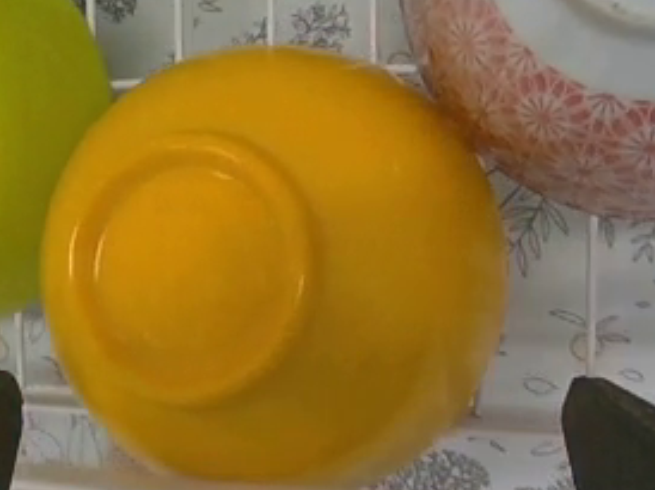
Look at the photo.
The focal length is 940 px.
(1) Is distance camera to the spot at (72, 221) smaller than 9 cm? Write 1 for yes and 0 for no.
Solution: 0
(2) In this image, is the spot at (362, 39) over 16 cm away from the camera? Write 1 for yes and 0 for no.
Solution: 1
(3) 40 cm — is the spot at (419, 149) closer than that to the camera? Write 1 for yes and 0 for no.
Solution: 1
(4) Tell me how far into the scene the spot at (15, 309) sits, measured from the camera. No need to be exact. Tell me briefly.
Solution: 26 cm, roughly.
(5) For this image, determine the depth of the spot at (297, 304). No need to be exact. Tell me briefly.
Solution: Looks like 17 cm.
(6) Camera distance of the spot at (429, 290)? No need to be exact. Tell me briefly.
Solution: 19 cm or so.
(7) Estimate the distance that separates the spot at (362, 39) and the spot at (15, 309). No need to be exact. Tell me briefly.
Solution: Around 13 cm, point to point.
(8) i need the depth for the spot at (142, 431)
No need to be exact. Tell me briefly.
Solution: Close to 19 cm.
